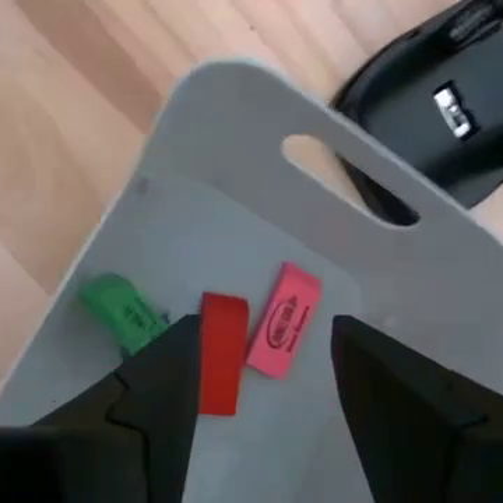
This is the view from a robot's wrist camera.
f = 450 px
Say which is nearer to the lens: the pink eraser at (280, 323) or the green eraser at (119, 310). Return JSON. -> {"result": "green eraser"}
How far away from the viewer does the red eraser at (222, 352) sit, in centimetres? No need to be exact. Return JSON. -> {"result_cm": 18}
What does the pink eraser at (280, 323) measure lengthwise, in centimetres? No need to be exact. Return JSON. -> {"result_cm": 5}
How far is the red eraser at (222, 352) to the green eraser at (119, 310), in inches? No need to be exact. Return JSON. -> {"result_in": 2}
